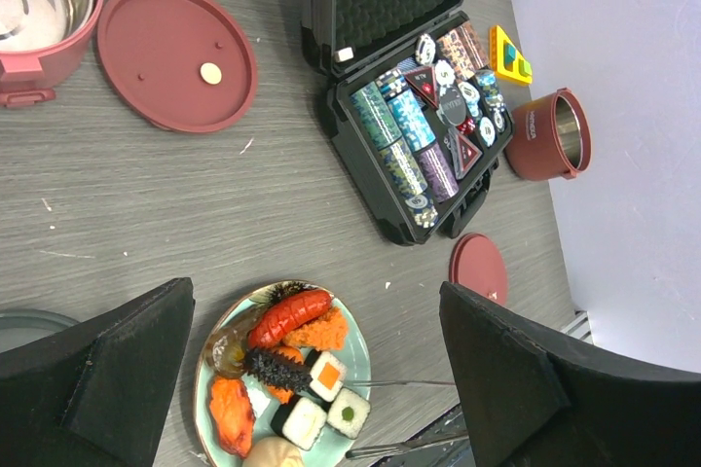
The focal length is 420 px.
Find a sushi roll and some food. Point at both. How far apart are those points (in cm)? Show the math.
Sushi roll: pixel (297, 423), depth ≈ 38.9 cm
Food: pixel (232, 411), depth ≈ 35.3 cm
Difference across the image ≈ 5.9 cm
Depth difference = 38.9 - 35.3 = 3.6 cm
Distance = √(difference across the image² + depth difference²) = √(5.9² + 3.6²) = 6.9 cm
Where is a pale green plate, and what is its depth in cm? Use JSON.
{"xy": [263, 404], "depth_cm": 39.6}
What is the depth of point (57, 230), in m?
0.319
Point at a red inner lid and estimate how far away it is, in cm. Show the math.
Pixel: (163, 36)
Edge pixels: (103, 66), (255, 66)
Span in the image = 255 - 103 = 152 px
Actual span ≈ 14.2 cm
Distance = focal length · actual span / span in the image = 420 · 14.2 / 152 = 39.2 cm
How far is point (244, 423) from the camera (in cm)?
36.1
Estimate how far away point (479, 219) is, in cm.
67.3
